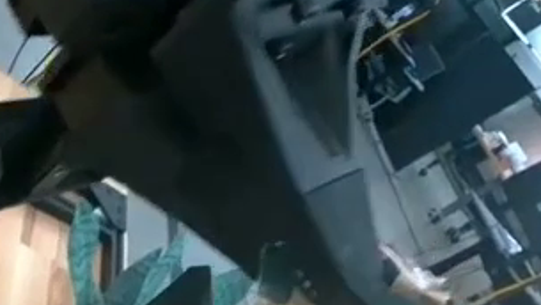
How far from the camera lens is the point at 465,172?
4.858 meters

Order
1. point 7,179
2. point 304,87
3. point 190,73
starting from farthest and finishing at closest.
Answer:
1. point 7,179
2. point 304,87
3. point 190,73

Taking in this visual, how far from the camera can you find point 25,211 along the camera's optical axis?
23.85 inches

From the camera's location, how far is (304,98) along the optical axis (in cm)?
13.4

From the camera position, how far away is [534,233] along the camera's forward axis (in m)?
2.995

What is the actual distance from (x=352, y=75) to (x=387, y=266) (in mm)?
46

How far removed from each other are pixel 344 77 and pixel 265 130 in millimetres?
33

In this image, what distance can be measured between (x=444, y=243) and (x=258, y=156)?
15.022 ft

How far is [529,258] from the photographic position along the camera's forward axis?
298.6 centimetres

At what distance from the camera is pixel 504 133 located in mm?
4743

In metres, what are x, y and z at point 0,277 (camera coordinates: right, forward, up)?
(-0.262, 0.531, -0.121)

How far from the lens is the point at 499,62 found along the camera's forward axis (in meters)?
4.778

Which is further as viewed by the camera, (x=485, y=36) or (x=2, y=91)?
(x=485, y=36)

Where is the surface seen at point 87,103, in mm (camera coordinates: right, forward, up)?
(-43, 134, 11)

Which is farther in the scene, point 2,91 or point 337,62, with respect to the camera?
point 2,91

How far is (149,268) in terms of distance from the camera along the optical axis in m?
0.393

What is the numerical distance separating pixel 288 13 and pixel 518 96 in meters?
5.044

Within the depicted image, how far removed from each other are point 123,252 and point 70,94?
575 millimetres

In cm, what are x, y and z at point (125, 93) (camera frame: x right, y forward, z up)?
(-3.2, 12.6, 1.3)

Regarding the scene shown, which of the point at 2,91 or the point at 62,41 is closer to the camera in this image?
the point at 62,41

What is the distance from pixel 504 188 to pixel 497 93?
1.860 m

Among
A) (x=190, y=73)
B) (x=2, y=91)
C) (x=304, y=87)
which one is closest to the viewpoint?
(x=190, y=73)

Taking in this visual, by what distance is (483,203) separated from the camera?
3.262 m
